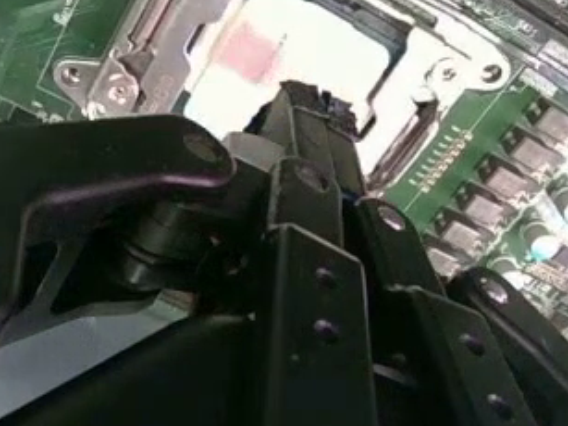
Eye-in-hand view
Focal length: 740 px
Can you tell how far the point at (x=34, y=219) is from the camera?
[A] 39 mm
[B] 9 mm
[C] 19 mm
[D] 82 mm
[D]
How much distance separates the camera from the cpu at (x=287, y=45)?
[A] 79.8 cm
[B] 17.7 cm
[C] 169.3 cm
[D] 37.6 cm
[B]
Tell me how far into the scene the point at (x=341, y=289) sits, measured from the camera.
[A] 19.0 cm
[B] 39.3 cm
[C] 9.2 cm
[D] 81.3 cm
[C]
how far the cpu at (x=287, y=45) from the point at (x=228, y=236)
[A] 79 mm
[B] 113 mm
[A]
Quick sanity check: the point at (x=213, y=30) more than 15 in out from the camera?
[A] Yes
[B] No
[B]
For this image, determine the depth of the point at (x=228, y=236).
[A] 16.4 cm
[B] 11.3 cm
[B]
